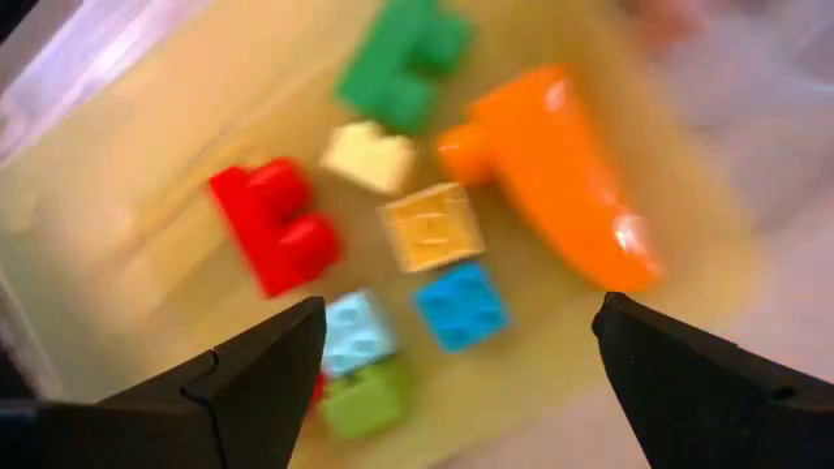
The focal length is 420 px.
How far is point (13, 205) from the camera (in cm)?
25.5
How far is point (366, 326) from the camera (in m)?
0.194
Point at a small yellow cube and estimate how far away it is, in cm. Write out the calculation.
Location: (430, 227)
Endpoints: (419, 191), (443, 265)
Apparent span = √((443 - 419)² + (265 - 191)²) = 78 px
Physical span ≈ 3.4 cm
Depth = focal length · physical span / apparent span = 420 · 3.4 / 78 = 18.3 cm
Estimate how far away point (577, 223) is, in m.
0.165
